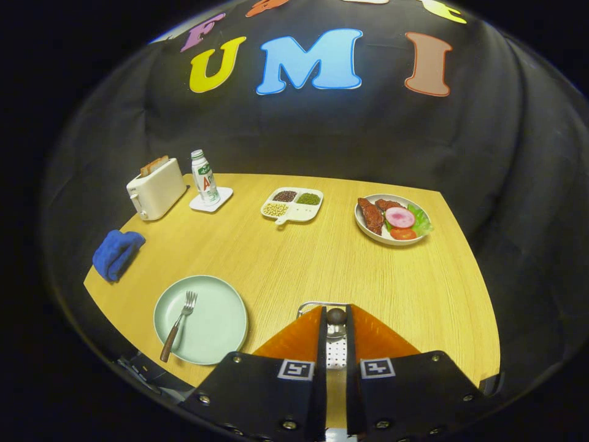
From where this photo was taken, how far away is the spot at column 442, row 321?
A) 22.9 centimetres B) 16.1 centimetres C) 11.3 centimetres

A

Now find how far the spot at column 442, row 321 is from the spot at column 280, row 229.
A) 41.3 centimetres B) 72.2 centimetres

A

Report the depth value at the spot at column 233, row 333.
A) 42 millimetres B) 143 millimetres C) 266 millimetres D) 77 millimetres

C

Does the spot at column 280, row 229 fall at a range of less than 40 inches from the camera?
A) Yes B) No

A

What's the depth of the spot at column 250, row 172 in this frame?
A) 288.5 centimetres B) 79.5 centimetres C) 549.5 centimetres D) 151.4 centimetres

B

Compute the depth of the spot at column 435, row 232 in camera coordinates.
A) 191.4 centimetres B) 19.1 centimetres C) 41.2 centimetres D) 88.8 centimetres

C

